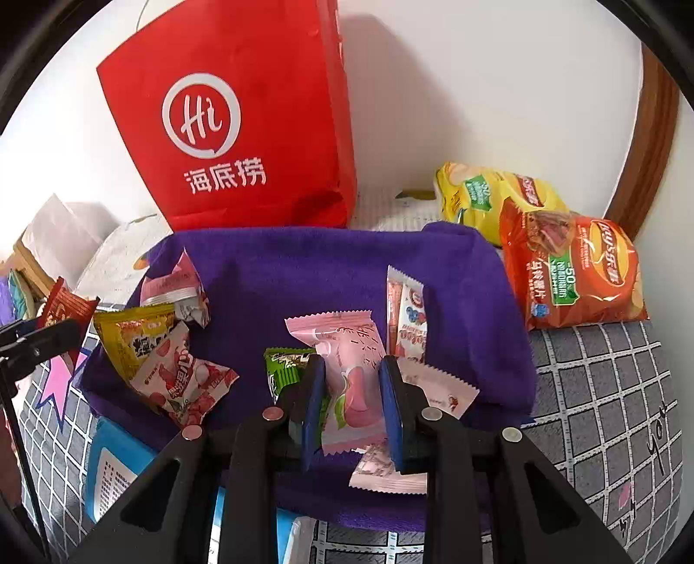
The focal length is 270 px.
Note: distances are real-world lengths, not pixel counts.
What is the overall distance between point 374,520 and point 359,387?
0.073 m

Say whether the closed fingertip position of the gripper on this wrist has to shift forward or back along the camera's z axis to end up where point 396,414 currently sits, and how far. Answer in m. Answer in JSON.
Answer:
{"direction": "back", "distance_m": 0.051}

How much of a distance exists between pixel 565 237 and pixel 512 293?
0.079 m

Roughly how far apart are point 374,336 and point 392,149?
0.886 ft

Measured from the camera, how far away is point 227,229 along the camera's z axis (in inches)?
9.59

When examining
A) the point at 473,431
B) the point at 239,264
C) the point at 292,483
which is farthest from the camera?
the point at 239,264

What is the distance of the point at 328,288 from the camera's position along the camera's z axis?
22.4 centimetres

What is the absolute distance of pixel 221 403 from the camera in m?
0.169

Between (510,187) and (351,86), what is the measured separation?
209 millimetres

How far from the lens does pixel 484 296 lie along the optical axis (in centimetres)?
17.7

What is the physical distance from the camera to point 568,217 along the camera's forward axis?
17.4cm

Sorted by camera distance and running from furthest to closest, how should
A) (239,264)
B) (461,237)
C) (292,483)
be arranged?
(239,264), (461,237), (292,483)

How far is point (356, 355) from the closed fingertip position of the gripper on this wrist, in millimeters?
15

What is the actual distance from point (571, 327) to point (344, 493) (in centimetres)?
22.6

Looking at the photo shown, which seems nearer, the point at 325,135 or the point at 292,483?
the point at 292,483

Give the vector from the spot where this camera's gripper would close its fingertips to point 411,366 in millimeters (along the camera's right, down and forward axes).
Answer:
(30, 1, 6)

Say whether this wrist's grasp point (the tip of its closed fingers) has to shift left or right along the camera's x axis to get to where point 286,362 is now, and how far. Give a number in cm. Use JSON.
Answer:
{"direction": "left", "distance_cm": 3.9}

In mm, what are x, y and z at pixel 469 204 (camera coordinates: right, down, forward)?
(110, -86, 225)

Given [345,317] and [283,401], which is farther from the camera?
[345,317]

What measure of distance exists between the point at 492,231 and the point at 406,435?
22.1 cm

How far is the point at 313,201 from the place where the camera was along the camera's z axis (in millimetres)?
233

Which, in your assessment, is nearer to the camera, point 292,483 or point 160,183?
point 292,483

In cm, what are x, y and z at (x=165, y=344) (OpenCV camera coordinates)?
(-14.3, 3.8, 16.6)

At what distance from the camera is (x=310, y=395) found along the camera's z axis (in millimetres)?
89

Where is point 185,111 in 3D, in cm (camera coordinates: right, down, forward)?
(-14.1, -15.5, 15.2)

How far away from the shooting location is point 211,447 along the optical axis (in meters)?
0.065

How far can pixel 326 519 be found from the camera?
0.098 metres
